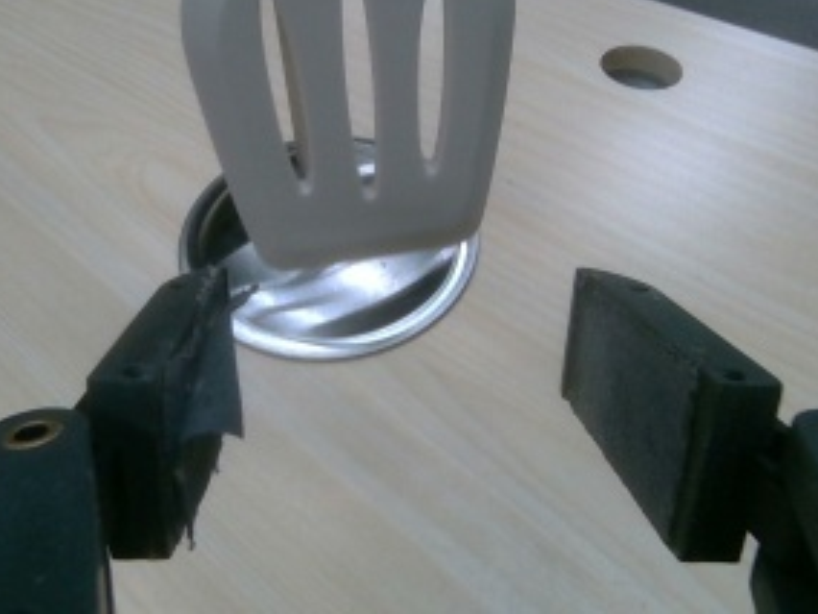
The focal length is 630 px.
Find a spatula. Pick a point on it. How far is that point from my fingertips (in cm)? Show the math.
Where the fingertips would meet: pixel (391, 304), depth: about 11.2 cm
Spatula: pixel (324, 211), depth: about 15.9 cm
Forward = object depth - fingertip depth = 15.9 - 11.2 = 4.7 cm
Right of the fingertips: about -1.3 cm
Down from the fingertips: about -2.1 cm
Straight-line distance = sqrt(forward^2 + right^2 + down^2) = sqrt(4.7^2 + (-1.3)^2 + (-2.1)^2) = 5.3 cm
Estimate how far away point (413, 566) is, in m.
0.22
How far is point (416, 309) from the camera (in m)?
0.28
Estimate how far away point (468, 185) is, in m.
0.16
